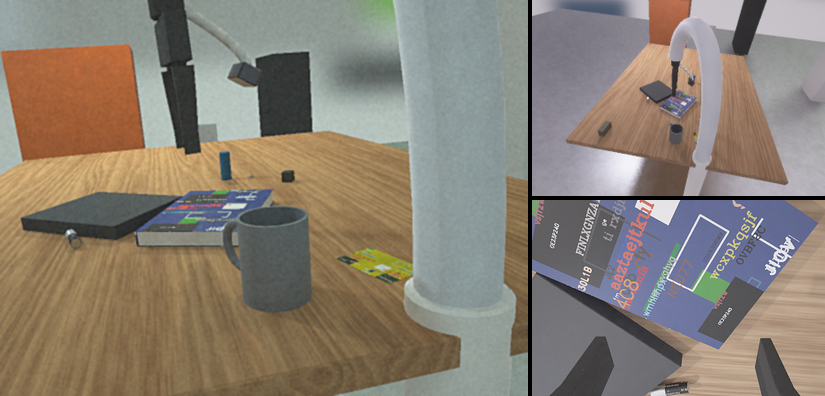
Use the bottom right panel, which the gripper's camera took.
The range from the camera to the battery at pixel 671,388 is 29 cm.
In this image, the battery at pixel 671,388 sits on the gripper's left.
